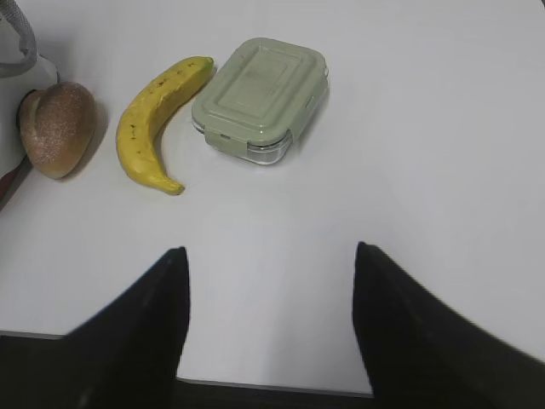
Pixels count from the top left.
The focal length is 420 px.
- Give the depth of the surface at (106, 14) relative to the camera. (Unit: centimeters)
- About 59.7 centimeters
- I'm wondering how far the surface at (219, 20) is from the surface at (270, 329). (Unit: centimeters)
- About 42.6 centimeters
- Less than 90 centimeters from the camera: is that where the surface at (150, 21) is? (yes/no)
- Yes
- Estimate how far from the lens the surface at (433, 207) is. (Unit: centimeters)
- About 39.1 centimeters
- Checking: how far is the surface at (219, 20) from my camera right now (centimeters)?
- About 57.6 centimeters
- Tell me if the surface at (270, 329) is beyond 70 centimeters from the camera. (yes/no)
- No
